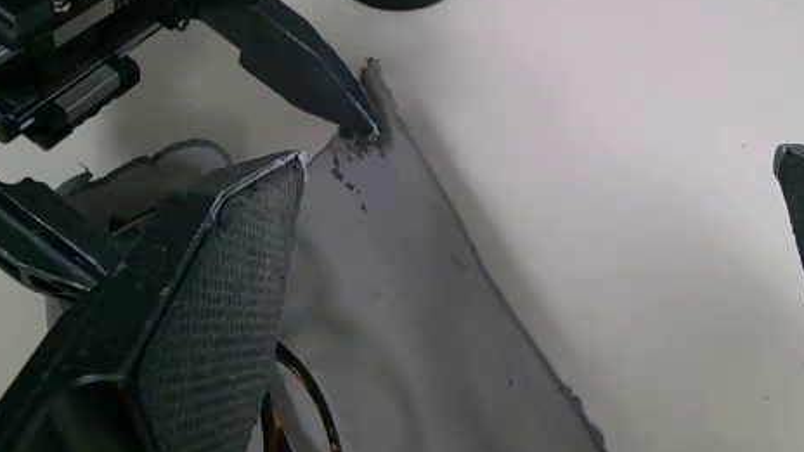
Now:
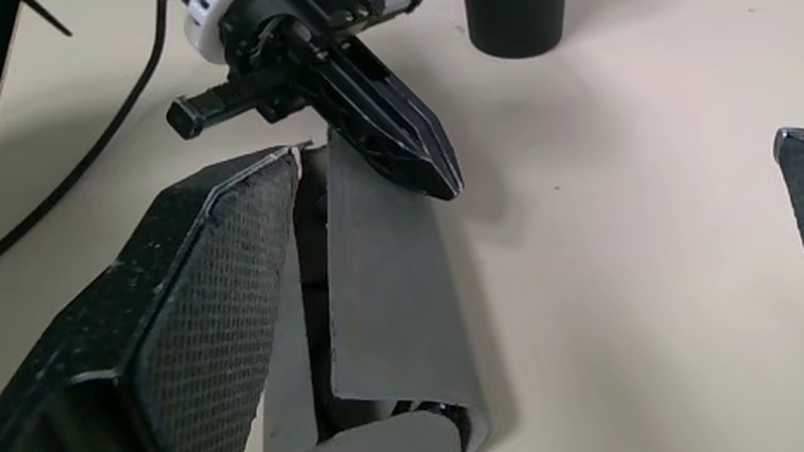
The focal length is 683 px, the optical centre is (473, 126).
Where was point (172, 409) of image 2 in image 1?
on the gripper
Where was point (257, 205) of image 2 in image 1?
on the gripper
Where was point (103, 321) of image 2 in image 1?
on the gripper
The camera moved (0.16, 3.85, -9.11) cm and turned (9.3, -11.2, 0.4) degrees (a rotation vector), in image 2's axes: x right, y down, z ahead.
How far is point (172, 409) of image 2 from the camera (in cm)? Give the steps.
In image 1: it moves with the camera, so can't triangulate
Depth ≈ 6.2 cm
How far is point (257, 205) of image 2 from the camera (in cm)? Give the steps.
In image 1: it moves with the camera, so can't triangulate
Depth ≈ 8.6 cm
